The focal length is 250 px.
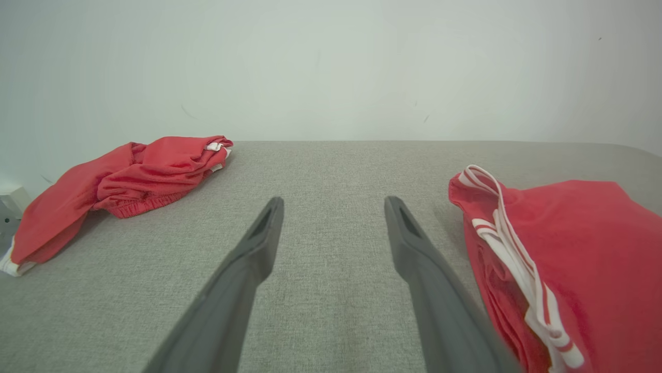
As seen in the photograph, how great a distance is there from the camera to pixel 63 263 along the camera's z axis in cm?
23.2

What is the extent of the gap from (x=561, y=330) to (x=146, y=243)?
0.347 metres

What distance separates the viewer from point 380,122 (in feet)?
2.060

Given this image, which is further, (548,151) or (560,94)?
(560,94)

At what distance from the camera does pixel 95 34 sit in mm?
513

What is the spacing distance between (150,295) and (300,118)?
0.504m

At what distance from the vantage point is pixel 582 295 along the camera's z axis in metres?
0.168

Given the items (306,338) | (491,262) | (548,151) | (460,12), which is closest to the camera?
(306,338)

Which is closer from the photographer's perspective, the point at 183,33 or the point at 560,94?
the point at 183,33

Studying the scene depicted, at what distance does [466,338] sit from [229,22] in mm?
657

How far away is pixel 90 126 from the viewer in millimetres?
611

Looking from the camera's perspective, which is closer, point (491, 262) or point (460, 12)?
point (491, 262)

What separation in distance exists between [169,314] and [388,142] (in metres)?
0.408

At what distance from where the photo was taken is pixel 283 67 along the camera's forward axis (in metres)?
0.560

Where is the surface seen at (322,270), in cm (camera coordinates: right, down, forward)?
(-0.7, 6.3, 22.0)

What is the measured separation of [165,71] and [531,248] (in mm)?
727

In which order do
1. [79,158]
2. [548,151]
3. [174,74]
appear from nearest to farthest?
[548,151]
[174,74]
[79,158]

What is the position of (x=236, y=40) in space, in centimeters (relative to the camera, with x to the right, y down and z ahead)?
(-20.2, -34.1, 53.3)

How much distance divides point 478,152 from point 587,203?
21.3 cm

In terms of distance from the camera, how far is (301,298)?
201mm

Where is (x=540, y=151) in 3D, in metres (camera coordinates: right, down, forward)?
(0.372, -0.084, 0.431)

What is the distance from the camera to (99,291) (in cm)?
20.7

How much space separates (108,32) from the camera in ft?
1.684
